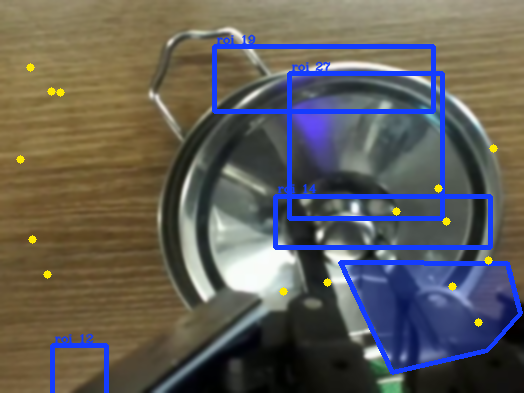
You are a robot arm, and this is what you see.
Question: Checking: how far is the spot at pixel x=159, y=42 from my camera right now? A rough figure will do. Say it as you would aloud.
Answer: twenty centimetres

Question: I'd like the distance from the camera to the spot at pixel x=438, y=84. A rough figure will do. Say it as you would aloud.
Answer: twenty-one centimetres

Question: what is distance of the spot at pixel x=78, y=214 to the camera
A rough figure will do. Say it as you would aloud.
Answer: twenty-one centimetres

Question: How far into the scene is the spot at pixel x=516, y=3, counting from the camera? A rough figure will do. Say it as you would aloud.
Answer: twenty centimetres

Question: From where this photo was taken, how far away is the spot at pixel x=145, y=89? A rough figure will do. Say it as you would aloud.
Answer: twenty-one centimetres

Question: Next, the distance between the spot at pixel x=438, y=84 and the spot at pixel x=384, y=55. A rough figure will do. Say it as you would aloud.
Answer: two centimetres

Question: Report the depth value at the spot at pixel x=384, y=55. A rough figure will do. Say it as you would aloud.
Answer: twenty centimetres

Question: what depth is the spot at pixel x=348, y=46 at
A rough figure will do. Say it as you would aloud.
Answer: twenty centimetres

